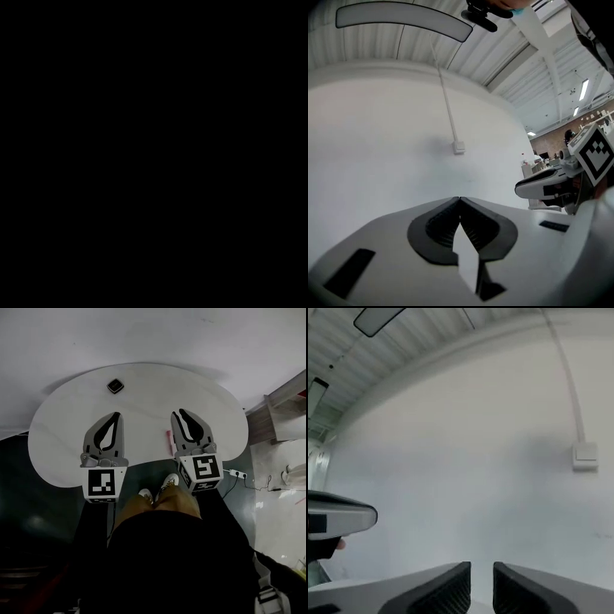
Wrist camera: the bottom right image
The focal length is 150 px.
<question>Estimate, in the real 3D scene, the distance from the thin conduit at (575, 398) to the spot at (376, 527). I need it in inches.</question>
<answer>It comes to 52.7 in.</answer>
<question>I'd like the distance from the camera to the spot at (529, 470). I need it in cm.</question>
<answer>About 53.0 cm from the camera.</answer>
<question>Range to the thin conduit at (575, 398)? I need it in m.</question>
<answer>The camera is 0.526 m from the thin conduit at (575, 398).</answer>
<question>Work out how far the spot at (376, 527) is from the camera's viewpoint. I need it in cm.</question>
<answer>Approximately 93.6 cm.</answer>
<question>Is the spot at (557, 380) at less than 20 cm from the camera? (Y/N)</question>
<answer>N</answer>
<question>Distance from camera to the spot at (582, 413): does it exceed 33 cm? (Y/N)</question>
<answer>Y</answer>
